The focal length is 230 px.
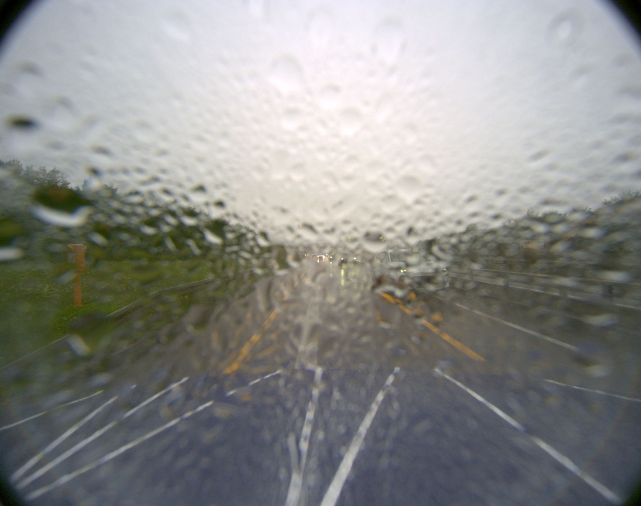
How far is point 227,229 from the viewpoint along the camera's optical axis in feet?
176

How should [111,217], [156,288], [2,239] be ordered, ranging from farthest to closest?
[111,217], [2,239], [156,288]

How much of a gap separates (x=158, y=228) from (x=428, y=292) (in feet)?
152

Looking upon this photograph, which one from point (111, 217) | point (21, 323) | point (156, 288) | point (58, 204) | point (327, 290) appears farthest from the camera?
point (111, 217)

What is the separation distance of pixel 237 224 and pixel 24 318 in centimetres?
5834

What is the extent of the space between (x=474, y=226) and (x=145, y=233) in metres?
71.8

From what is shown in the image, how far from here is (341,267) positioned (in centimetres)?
2374

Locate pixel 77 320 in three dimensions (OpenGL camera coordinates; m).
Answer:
(-6.28, -1.68, -5.79)

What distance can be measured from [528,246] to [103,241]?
2169 inches

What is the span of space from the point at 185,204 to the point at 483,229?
73.6m

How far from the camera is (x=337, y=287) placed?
10.5 m

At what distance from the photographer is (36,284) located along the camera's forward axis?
7.88 metres

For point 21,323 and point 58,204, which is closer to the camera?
point 21,323

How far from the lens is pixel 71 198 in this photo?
31783 millimetres

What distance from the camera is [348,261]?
86.5 ft

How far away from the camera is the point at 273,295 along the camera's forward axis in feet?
29.5

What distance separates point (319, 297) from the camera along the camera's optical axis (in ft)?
28.1

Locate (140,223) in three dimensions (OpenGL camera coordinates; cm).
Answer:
(-2934, 524, -3647)

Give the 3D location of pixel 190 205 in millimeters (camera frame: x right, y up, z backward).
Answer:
(-31775, 12219, -54652)

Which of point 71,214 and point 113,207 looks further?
point 113,207

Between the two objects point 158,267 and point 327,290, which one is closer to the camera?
point 327,290

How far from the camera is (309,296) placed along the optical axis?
329 inches

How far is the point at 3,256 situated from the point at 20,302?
89.4 ft
